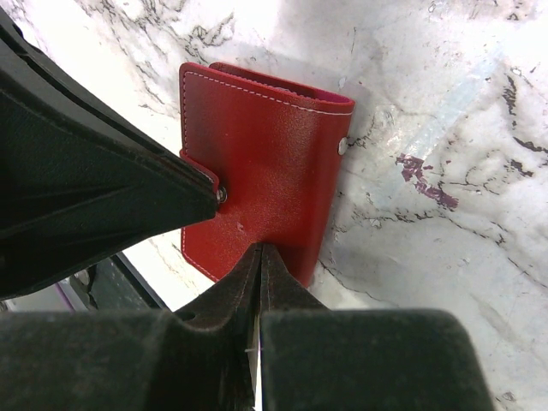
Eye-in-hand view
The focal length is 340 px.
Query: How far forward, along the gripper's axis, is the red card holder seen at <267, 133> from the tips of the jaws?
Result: Around 2.1 centimetres to go.
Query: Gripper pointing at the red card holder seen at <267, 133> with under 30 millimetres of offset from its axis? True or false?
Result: false
